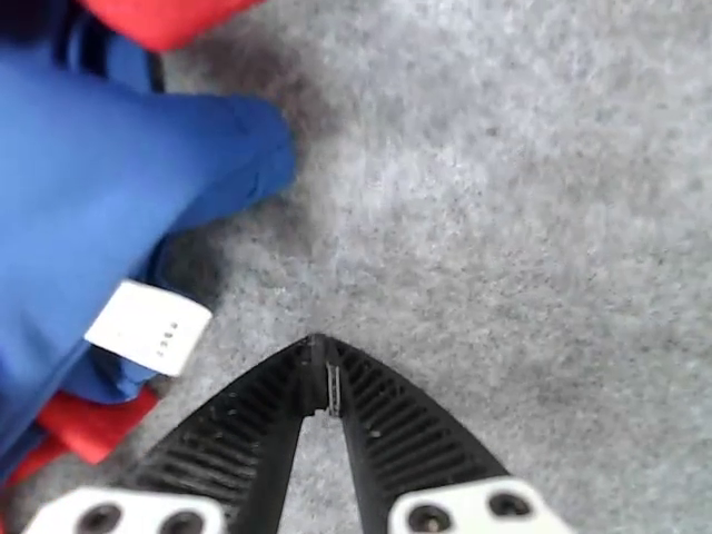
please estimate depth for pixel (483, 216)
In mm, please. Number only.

111

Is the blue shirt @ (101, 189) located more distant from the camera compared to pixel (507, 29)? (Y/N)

N.

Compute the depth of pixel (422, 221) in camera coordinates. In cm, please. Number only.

11

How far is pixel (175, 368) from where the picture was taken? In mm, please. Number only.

83

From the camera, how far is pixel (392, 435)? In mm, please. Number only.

92

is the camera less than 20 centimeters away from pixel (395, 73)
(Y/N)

Y.

